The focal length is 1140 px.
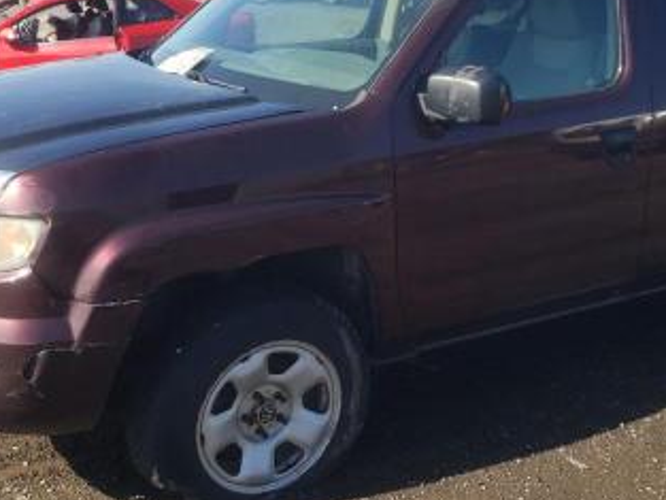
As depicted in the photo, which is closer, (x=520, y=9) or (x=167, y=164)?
(x=167, y=164)

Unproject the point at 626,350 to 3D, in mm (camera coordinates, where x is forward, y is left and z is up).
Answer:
(4975, -1295, -443)

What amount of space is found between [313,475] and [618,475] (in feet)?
3.38

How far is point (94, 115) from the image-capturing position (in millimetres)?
3662

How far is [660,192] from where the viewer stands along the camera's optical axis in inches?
168

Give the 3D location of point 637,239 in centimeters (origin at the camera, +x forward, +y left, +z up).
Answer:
(428, -116, 4)

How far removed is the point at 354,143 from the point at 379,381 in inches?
56.3

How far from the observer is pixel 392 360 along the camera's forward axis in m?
3.95

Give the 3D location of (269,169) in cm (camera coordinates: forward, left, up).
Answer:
(348, 19, 25)

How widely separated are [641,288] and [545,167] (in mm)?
810

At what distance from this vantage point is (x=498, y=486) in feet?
12.4

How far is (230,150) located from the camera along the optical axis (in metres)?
3.45

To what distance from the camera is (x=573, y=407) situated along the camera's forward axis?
4.39 metres

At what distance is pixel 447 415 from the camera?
14.3 ft

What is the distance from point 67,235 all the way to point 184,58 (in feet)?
4.35

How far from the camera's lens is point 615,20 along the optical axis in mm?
4193

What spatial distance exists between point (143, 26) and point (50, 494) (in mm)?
8542

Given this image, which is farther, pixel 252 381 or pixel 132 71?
pixel 132 71

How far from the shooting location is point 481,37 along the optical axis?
392 centimetres

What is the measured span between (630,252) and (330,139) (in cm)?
139
